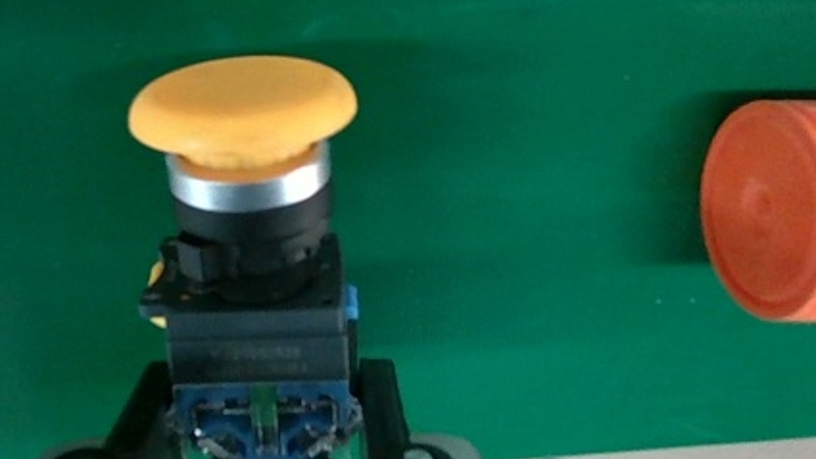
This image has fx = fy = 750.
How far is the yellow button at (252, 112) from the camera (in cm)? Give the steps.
Physical size ≈ 3.8 cm
Opposite edges: (129, 120), (355, 106)
Size in pixels = √((355 − 129)² + (120 − 106)²) = 226 px
Distance from the camera = focal length × physical size ÷ size in pixels = 750 × 3.8 ÷ 226 = 12.6 cm
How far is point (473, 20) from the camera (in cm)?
15.7
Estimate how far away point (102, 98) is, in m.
0.164
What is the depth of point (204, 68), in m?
0.141
